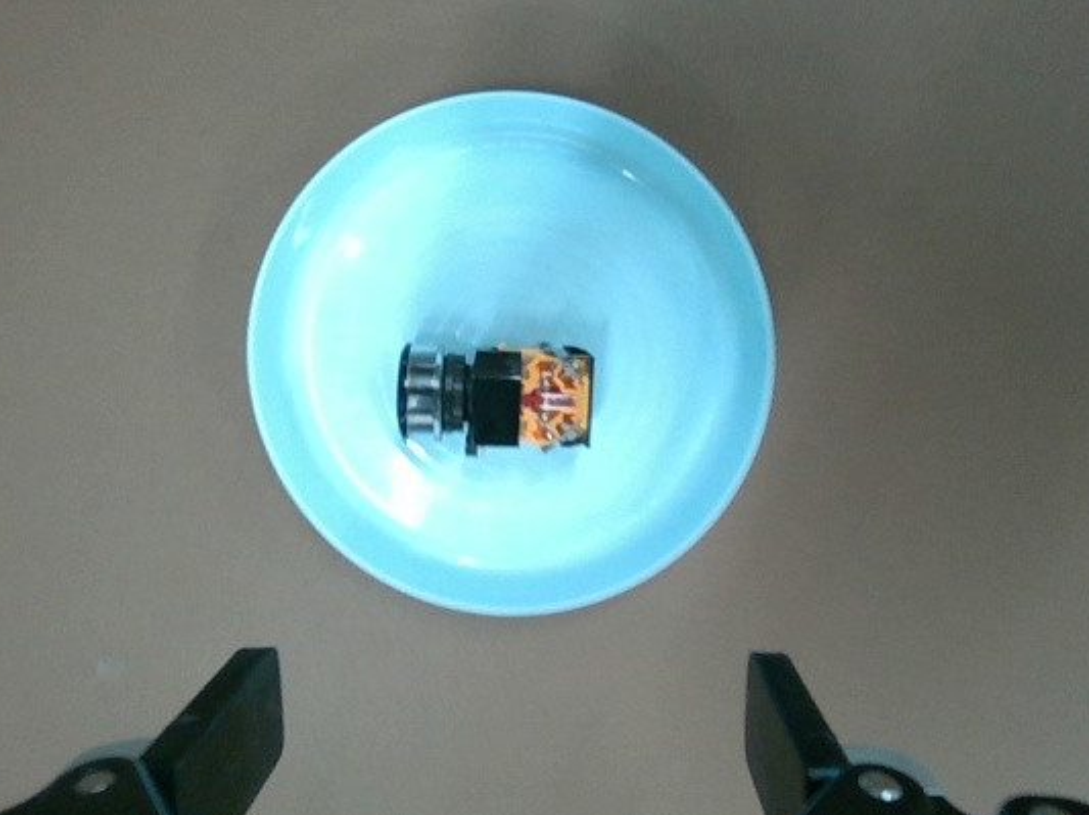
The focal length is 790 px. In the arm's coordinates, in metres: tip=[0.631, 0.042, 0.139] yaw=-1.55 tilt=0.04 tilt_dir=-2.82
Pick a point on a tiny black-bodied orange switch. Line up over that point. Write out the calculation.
Tiny black-bodied orange switch: at (497, 403)
Where the gripper would land: (530, 514)
Gap right in the picture ~ -0.009 m
Gap up in the picture ~ 0.047 m
Picture right, in the arm's axes = (cos(yaw), sin(yaw)) = (cos(-1.55), sin(-1.55)) = (0.021, -1.000)
Picture up, in the arm's axes = (-sin(yaw), cos(yaw)) = (1.000, 0.021)
Move = gap right * picture right + gap up * picture up = -0.009 * (0.021, -1.000) + 0.047 * (1.000, 0.021) = (0.047, 0.010) m
Goal = tip + move = (0.631, 0.042) + (0.047, 0.010) = (0.678, 0.052) m
Distance to move = sqrt(0.047**2 + 0.010**2) = 0.048 m
Lined up to begin with (within 0.02 m)? 0.048 >= 0.02, so no
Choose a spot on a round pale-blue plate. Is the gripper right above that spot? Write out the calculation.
Round pale-blue plate: at (319, 246)
Where the gripper would land: (530, 514)
Gap right in the picture ~ -0.072 m
Gap up in the picture ~ 0.102 m
Picture right, in the arm's axes = (cos(yaw), sin(yaw)) = (cos(-1.55), sin(-1.55)) = (0.021, -1.000)
Picture up, in the arm's axes = (-sin(yaw), cos(yaw)) = (1.000, 0.021)
Move = gap right * picture right + gap up * picture up = -0.072 * (0.021, -1.000) + 0.102 * (1.000, 0.021) = (0.100, 0.074) m
Goal = tip + move = (0.631, 0.042) + (0.100, 0.074) = (0.731, 0.116) m
Distance to move = sqrt(0.100**2 + 0.074**2) = 0.124 m
Lined up (within 0.02 m)? 0.124 >= 0.02, so no
